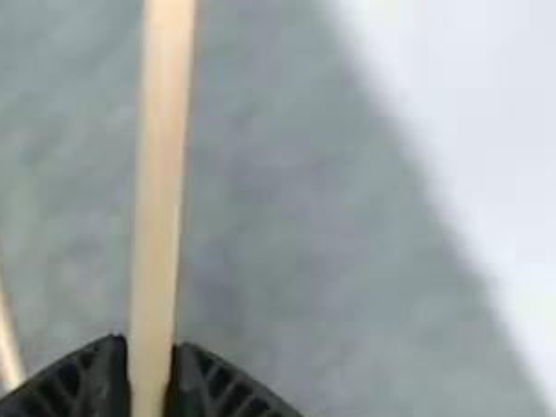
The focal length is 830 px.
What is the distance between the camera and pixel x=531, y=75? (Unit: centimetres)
36 centimetres
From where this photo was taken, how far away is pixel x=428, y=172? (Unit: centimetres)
42 centimetres
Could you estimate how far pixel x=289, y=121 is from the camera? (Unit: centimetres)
37 centimetres
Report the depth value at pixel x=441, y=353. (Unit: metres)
0.43 metres
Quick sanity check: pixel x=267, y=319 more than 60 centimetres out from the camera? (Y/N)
N
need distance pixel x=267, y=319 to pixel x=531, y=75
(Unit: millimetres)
149 millimetres
